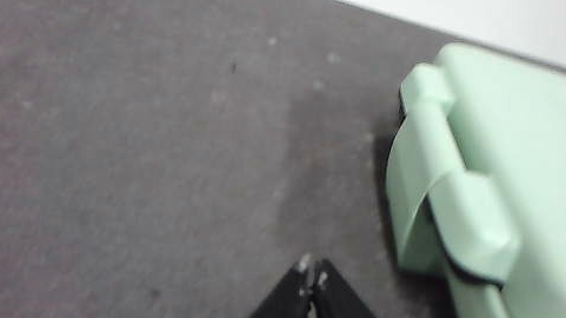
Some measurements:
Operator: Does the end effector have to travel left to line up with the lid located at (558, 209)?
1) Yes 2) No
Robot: 2
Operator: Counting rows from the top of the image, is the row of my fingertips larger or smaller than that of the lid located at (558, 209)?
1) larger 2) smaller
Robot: 1
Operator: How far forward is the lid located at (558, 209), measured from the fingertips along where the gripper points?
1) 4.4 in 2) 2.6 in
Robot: 1
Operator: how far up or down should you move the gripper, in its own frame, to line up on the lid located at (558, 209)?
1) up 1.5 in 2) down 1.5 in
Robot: 2
